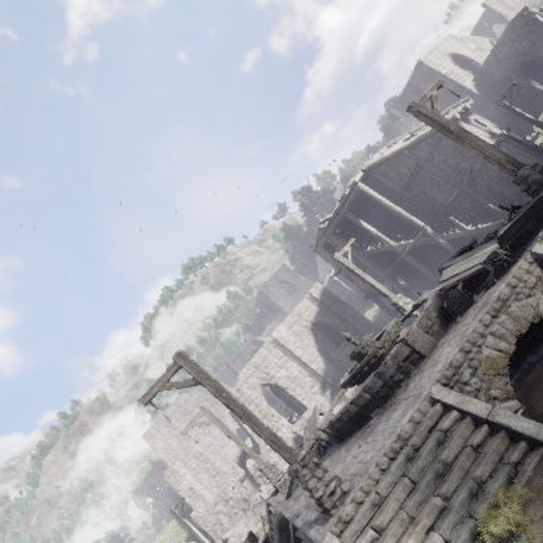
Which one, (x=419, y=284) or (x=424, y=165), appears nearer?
(x=424, y=165)

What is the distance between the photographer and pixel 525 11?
38.4m

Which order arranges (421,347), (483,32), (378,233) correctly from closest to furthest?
(421,347) → (378,233) → (483,32)

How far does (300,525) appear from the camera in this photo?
34.4ft

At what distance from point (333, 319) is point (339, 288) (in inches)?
688

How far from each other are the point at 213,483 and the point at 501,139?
3587cm

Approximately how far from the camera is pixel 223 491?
133ft

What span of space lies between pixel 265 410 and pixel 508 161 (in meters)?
26.2

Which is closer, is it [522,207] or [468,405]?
[468,405]

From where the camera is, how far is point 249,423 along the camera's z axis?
975 cm

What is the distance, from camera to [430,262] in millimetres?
33351

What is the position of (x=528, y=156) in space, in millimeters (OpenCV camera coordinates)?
(15104, -6747, 29285)

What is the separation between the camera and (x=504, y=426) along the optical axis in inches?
330

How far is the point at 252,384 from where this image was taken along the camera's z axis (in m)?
35.2

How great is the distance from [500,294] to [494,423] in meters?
3.25

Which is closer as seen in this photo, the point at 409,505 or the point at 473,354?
the point at 409,505

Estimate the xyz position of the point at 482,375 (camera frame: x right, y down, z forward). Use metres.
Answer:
(4.35, 2.23, 9.85)

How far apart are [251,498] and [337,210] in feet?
71.4

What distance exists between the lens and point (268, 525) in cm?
2023

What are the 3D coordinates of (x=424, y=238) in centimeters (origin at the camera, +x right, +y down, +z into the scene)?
(975, -200, 3071)

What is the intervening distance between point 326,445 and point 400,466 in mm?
8328

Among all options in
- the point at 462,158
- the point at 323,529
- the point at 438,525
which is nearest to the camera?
the point at 438,525

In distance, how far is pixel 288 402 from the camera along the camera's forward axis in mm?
35909
